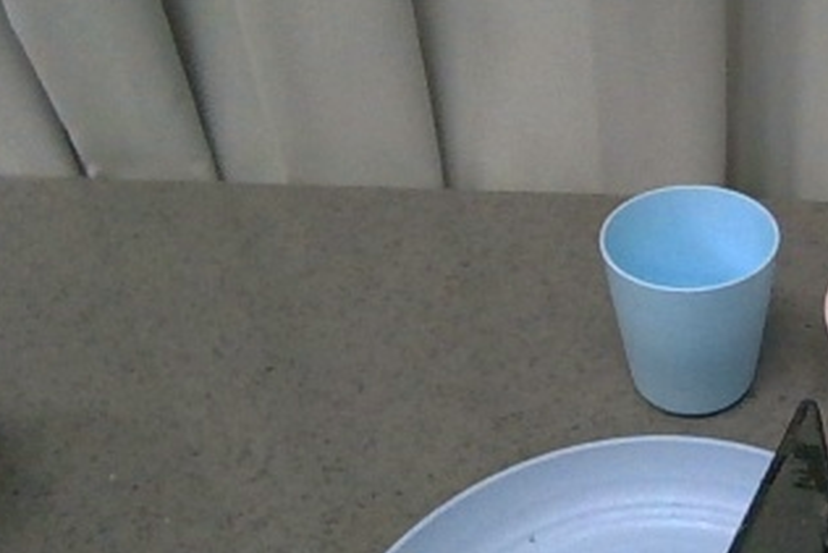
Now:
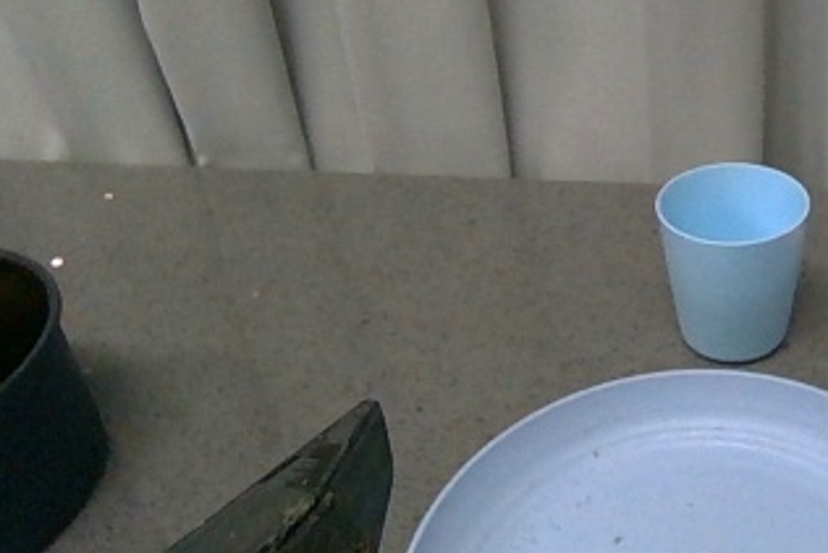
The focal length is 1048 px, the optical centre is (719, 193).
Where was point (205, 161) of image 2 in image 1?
[96, 170]
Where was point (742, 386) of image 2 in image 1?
[701, 455]
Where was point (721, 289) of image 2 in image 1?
[677, 338]
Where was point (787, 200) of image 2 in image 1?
[752, 230]
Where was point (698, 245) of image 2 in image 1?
[649, 290]
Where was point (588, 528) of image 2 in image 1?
out of view
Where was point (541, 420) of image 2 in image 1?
[464, 506]
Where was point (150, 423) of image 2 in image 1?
[7, 502]
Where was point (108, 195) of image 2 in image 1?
out of view
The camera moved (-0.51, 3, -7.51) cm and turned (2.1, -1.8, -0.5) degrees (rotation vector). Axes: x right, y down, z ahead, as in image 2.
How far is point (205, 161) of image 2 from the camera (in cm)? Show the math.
Same point in image 1: (96, 170)
Lens distortion: small
With the camera's turn undone = (96, 170) rotated by (-2.1, 1.8, 0.5) degrees = (140, 203)
Disparity in x = 140 - 205 = -65 px
Pixels from centre = 140 - 719 = -579 px
Depth = (focal length * move right - pixels from centre * move ahead) / disparity = (1048 * (-0.51) - (-579) * (-7.51)) / (-65) = (-534.48 - 4348.29) / (-65) = -4882.77 / (-65) = 75.1 cm
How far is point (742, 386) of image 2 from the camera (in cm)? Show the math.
Same point in image 1: (701, 455)
Lens distortion: small
With the camera's turn undone = (701, 455) rotated by (-2.1, 1.8, 0.5) degrees = (731, 496)
Disparity in y = 496 - 386 = 110 px
Pixels from centre = 496 - 193 = 303 px
Depth = (focal length * move down - pixels from centre * move ahead) / disparity = (1048 * 3 - 303 * (-7.51)) / 110 = (3144 - (-2275.53)) / 110 = 5419.53 / 110 = 49.3 cm
